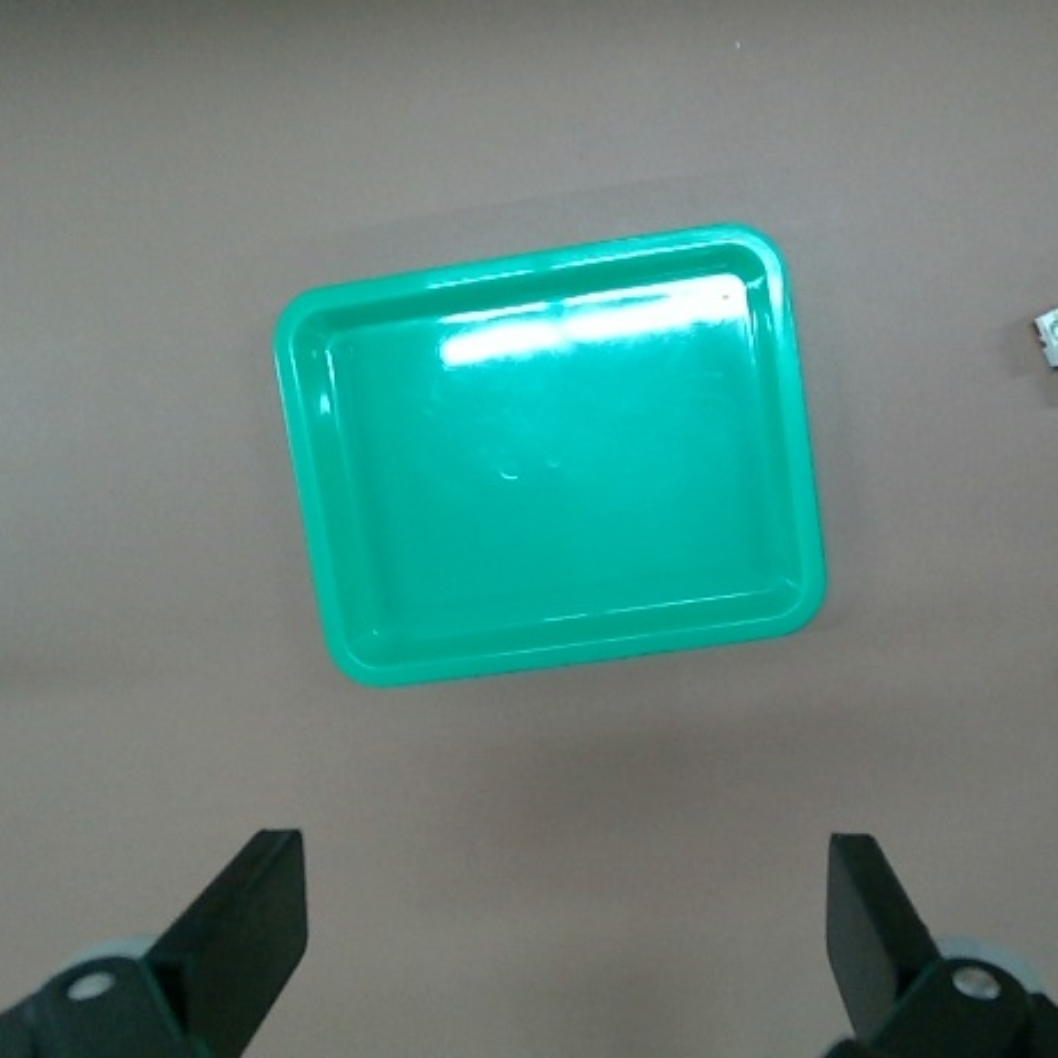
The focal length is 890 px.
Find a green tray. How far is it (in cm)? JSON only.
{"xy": [555, 452], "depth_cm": 59.3}
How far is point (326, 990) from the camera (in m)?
0.637
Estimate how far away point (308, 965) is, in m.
0.636
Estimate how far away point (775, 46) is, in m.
0.563
